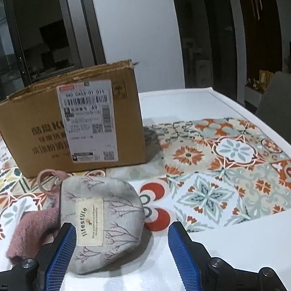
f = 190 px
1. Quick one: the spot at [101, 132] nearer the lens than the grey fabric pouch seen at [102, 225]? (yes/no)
no
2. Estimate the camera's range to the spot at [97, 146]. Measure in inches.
11 in
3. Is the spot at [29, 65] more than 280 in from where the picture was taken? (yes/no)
no
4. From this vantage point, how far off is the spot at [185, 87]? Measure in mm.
1499 mm
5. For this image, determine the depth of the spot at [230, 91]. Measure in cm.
284 cm
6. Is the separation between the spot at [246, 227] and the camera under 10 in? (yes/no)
yes
